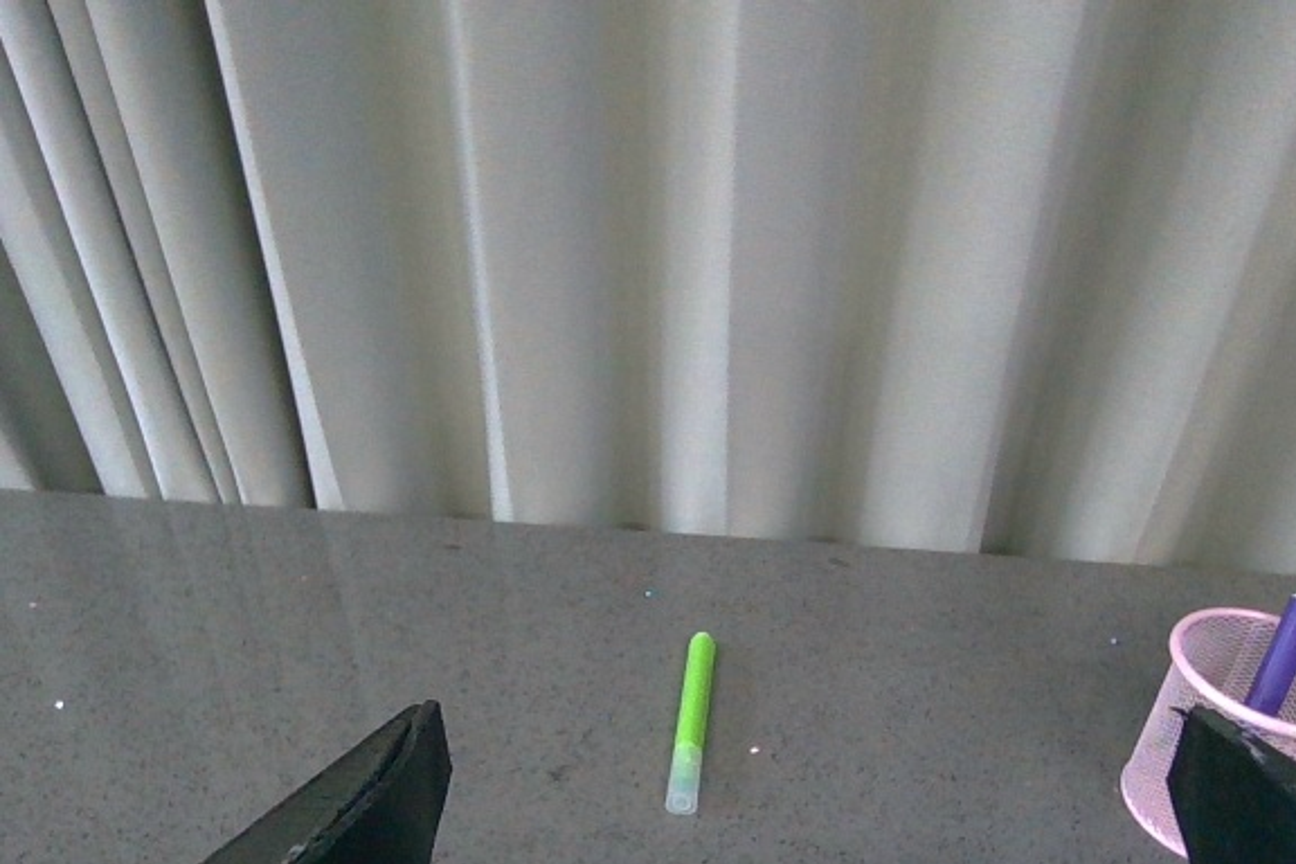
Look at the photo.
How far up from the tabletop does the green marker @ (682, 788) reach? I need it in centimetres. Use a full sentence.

As it sits, the green marker @ (682, 788) is 1.5 centimeters tall.

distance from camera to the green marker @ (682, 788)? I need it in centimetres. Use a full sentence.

The green marker @ (682, 788) has a depth from the camera of 44.9 centimeters.

